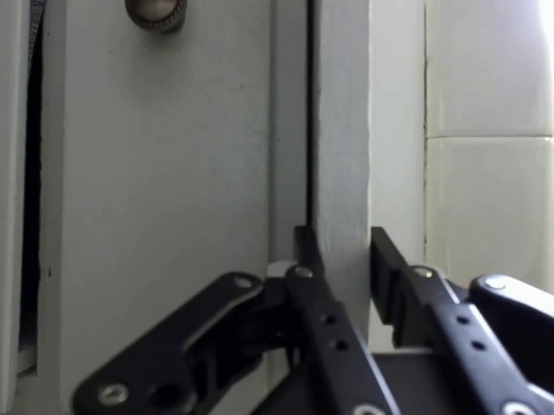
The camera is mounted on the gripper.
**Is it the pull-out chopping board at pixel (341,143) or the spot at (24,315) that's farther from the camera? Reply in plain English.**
Comparing how far the pull-out chopping board at pixel (341,143) and the spot at (24,315) are from the camera, the farther is the spot at (24,315).

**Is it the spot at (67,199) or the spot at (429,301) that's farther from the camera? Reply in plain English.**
Comparing how far the spot at (67,199) and the spot at (429,301) are from the camera, the farther is the spot at (67,199).

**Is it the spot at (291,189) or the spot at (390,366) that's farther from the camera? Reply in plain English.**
Comparing how far the spot at (291,189) and the spot at (390,366) are from the camera, the farther is the spot at (291,189).

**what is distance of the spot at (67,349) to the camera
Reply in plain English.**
The z-distance from the camera to the spot at (67,349) is 222 millimeters.

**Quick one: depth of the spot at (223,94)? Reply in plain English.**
The camera depth at the spot at (223,94) is 217 millimeters.

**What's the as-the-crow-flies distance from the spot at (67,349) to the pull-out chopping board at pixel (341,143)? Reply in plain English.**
The straight-line distance between the spot at (67,349) and the pull-out chopping board at pixel (341,143) is 180 millimeters.

